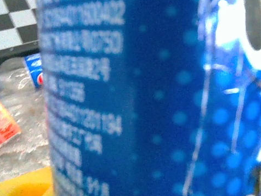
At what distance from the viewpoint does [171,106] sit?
4.4 centimetres

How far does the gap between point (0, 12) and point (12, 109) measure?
0.620 ft

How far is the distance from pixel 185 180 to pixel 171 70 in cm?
2.4

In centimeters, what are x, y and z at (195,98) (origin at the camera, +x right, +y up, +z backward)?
(1.4, 0.0, -4.4)

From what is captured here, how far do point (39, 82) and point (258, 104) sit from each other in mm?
362

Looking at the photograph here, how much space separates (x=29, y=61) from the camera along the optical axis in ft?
1.150

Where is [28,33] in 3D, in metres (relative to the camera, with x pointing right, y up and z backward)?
(-0.187, 0.119, -0.399)

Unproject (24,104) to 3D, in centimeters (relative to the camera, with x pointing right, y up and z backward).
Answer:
(-18.3, -1.0, -37.9)

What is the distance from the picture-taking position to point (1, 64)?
0.354m

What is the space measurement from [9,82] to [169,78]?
391 millimetres

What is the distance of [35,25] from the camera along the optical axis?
0.410 metres

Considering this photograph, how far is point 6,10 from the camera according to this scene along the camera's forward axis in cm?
41.2

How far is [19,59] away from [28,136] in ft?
0.411

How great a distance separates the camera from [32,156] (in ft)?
1.132

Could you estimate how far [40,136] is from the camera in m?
0.361

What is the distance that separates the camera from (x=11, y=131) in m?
0.313

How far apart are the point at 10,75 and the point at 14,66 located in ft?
0.059

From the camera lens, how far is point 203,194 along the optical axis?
0.047m
